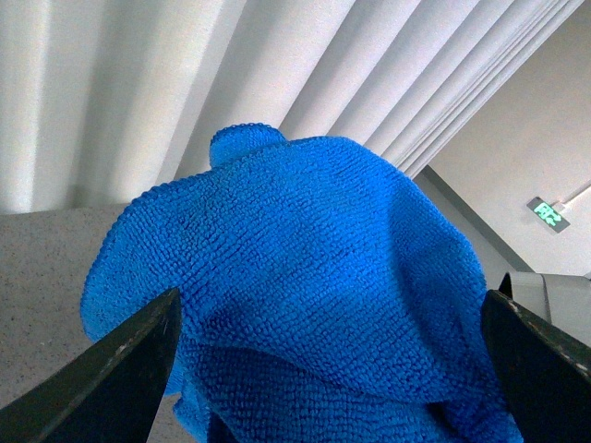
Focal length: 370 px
Prompt: Looking at this photo, is the towel @ (305, 267) farther from the camera than the surface at (316, 28)? Write 1 for yes and 0 for no.
Response: 0

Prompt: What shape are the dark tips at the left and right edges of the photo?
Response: Tapered, narrowing to a point

Prompt: Which is the closer of the two, the surface at (564, 417) or the surface at (347, 398)?
Response: The surface at (564, 417).

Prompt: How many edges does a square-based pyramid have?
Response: Eight

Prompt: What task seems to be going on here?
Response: A towel is being handled, perhaps to fold it.

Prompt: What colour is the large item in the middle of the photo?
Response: Bright blue

